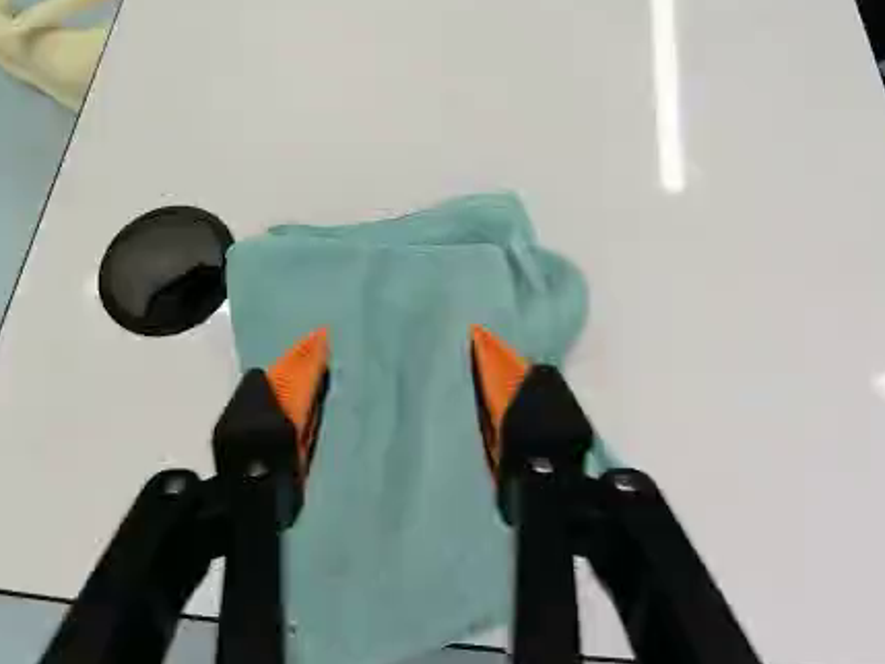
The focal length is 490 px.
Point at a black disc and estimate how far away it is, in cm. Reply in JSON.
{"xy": [161, 271], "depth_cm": 31.9}
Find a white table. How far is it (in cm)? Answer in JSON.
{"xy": [745, 467], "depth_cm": 27.3}
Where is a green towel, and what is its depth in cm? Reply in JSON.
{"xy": [405, 467], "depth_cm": 24.4}
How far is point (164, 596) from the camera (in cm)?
11.0
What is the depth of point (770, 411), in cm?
28.4
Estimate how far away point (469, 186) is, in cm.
33.8
